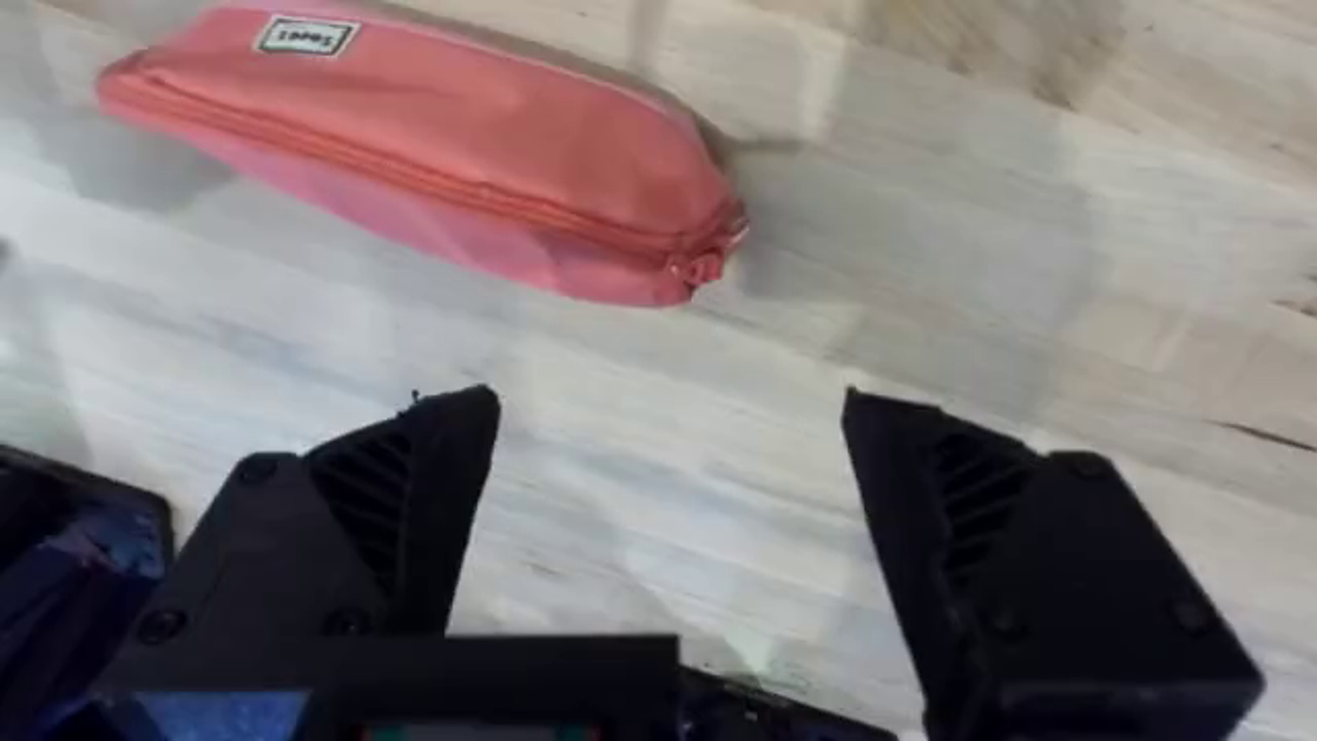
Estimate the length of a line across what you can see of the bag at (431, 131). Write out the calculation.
True size: about 23.9 cm
Edges: (153, 43), (745, 232)
Apparent size = sqrt((745 - 153)^2 + (232 - 43)^2) = 621 px
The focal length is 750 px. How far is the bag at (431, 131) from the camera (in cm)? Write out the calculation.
Distance = focal length * true size / apparent size = 750 * 23.9 / 621 = 28.9 cm
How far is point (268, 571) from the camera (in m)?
0.12
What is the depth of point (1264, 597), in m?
0.39
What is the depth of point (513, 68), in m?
0.28
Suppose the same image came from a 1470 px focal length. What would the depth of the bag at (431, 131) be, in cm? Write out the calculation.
Distance = focal length * true size / apparent size = 1470 * 23.9 / 621 = 56.6 cm
